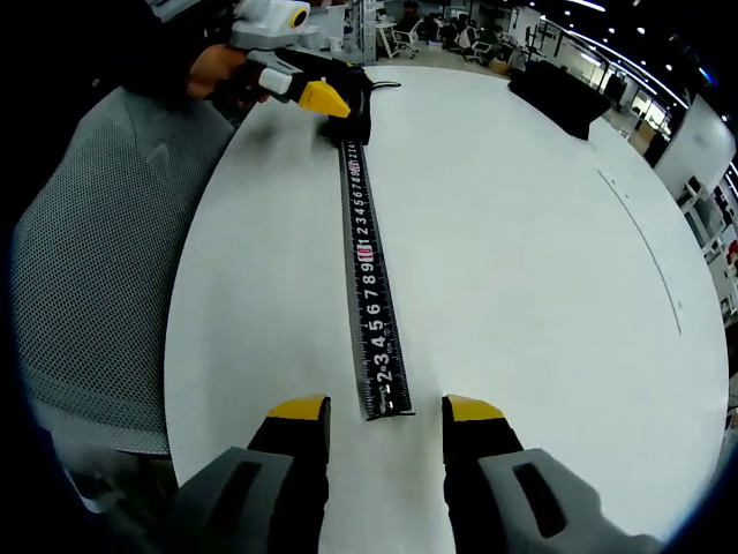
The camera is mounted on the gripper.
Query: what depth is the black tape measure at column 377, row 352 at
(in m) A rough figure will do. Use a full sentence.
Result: The depth of the black tape measure at column 377, row 352 is 0.13 m.
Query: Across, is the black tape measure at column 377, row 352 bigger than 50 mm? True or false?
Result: false
